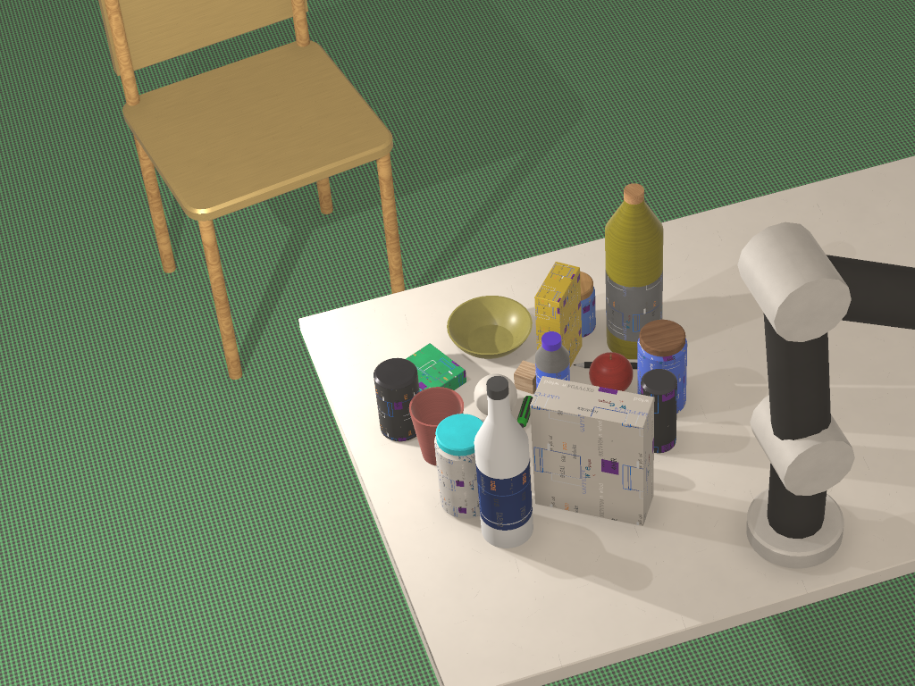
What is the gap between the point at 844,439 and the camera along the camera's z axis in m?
2.740

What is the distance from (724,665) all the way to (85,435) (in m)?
1.380

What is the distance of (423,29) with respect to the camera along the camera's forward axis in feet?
16.528

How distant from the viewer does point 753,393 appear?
312.6cm

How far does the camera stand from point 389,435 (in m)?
3.092

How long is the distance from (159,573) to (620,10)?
6.550 feet

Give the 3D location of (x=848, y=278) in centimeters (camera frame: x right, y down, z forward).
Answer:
(49.2, -8.2, 255.8)

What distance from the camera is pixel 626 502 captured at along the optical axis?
9.592 ft

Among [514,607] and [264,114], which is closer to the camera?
[514,607]

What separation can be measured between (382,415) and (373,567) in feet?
2.660

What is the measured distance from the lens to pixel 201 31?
13.478 feet

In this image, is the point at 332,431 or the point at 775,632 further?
the point at 332,431

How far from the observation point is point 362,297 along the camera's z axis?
171.34 inches

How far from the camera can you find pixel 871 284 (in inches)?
101.29

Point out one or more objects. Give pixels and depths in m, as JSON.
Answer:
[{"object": "box", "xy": [560, 307], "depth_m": 3.063}, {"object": "bowl", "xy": [490, 326], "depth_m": 3.262}]

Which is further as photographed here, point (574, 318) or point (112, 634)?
point (112, 634)

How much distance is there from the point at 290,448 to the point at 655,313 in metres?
1.138

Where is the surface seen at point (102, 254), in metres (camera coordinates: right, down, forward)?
(-0.787, -0.197, 4.507)
